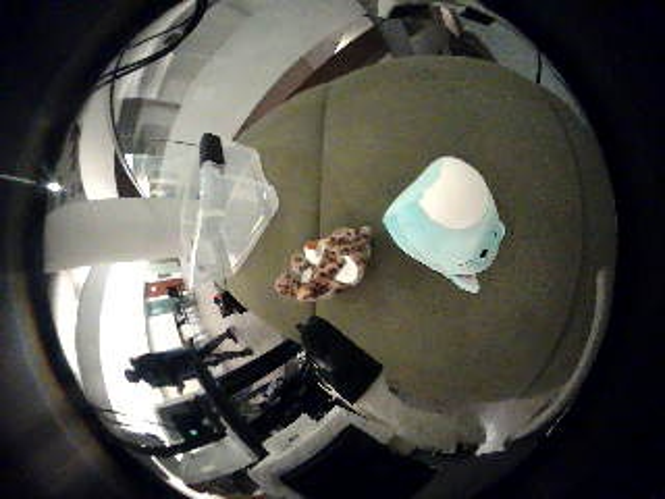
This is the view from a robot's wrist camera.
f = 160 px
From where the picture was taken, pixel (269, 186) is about 0.342 meters away.
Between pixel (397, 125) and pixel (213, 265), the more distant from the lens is pixel (213, 265).
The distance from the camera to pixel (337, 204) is 0.291 meters.
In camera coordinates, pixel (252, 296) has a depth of 0.511 meters.
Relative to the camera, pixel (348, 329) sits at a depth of 0.299 meters.
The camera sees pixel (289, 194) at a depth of 0.359 meters.
